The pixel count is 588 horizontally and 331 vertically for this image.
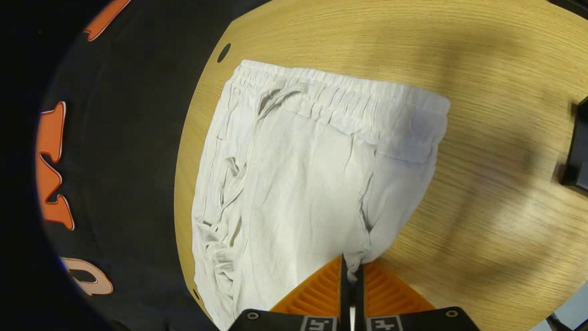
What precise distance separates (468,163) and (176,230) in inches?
28.63

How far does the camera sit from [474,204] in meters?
0.08

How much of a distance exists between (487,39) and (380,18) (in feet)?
0.33

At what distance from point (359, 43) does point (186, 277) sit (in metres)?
0.85

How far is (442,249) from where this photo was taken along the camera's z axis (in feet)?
0.31

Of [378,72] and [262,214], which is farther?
[262,214]

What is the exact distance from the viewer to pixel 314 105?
0.17 m

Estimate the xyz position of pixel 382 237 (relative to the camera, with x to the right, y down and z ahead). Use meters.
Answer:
(0.053, 0.052, 0.118)

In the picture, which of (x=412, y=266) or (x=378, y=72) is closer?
(x=412, y=266)

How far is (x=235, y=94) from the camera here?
0.28m

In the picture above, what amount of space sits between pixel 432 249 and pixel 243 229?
0.621 feet

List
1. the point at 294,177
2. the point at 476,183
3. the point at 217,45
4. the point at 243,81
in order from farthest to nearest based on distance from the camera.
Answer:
1. the point at 217,45
2. the point at 243,81
3. the point at 294,177
4. the point at 476,183

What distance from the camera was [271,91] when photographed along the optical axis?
8.13 inches

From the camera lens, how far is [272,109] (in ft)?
0.67

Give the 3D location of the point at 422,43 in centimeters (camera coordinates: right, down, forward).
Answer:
(8.6, -10.4, 11.2)

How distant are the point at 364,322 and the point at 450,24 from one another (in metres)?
0.22

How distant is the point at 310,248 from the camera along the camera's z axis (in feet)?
0.51

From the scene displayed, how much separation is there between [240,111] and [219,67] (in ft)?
0.76

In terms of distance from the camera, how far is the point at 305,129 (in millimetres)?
170

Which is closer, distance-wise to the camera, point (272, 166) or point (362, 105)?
point (362, 105)

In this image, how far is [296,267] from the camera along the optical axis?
6.46 inches

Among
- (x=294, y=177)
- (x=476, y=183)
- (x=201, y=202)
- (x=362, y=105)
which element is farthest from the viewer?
(x=201, y=202)

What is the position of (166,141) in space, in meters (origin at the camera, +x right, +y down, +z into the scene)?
(-0.363, -0.072, 0.519)
